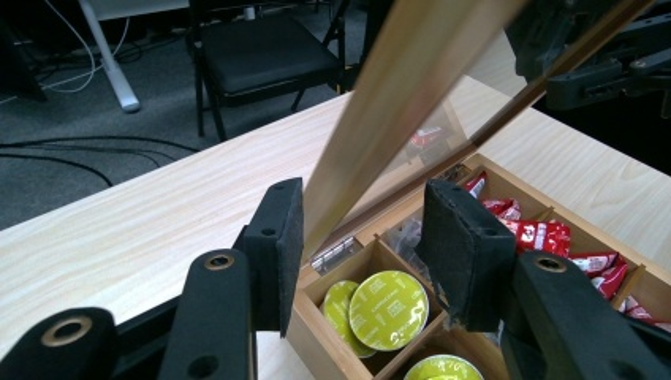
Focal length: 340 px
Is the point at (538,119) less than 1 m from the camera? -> yes
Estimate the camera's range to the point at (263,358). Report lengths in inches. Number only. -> 10.2
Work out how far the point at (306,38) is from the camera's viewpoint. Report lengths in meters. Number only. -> 1.114
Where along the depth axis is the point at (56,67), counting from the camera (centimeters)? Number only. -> 166.5
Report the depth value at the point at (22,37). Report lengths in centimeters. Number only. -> 158.5
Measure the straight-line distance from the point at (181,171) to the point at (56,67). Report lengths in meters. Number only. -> 1.841
